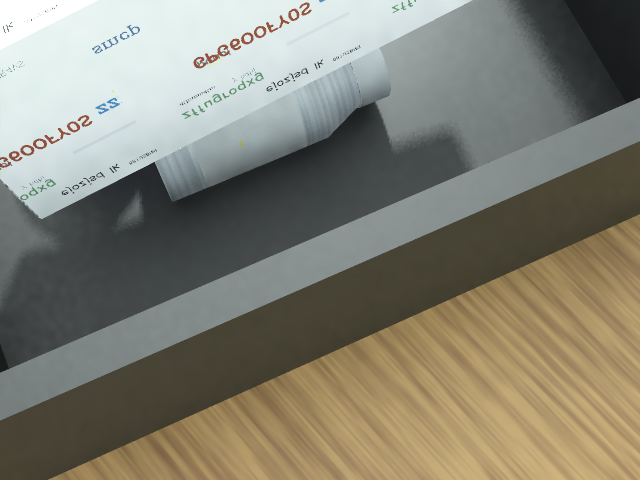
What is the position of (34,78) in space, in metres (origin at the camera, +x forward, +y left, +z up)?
(0.254, 0.079, 0.045)

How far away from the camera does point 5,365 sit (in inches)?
13.84

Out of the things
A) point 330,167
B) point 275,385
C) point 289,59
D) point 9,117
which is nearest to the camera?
point 9,117

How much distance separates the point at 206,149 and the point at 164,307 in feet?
0.371

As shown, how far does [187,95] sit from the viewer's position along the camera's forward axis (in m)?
0.282

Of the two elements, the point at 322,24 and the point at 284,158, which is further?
the point at 284,158

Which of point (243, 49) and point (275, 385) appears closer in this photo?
point (243, 49)

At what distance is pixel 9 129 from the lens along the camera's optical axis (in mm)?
265

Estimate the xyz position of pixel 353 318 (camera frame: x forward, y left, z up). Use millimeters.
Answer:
(315, -12, -27)

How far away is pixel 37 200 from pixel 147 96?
5.2 cm

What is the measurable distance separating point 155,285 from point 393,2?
15.1cm

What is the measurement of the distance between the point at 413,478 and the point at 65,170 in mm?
172

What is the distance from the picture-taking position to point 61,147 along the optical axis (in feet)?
0.914

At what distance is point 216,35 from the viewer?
0.268 metres

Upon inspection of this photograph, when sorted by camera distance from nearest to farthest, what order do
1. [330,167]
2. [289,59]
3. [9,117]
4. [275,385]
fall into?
[9,117] → [289,59] → [275,385] → [330,167]

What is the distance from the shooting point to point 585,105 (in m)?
0.390

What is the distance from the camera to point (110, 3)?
0.244 metres

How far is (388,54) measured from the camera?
1.300 feet

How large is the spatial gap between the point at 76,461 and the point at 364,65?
0.185 m

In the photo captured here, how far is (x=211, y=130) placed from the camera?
299 mm

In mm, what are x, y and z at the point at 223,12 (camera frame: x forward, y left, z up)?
(262, 28, 65)

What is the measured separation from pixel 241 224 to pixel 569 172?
156mm
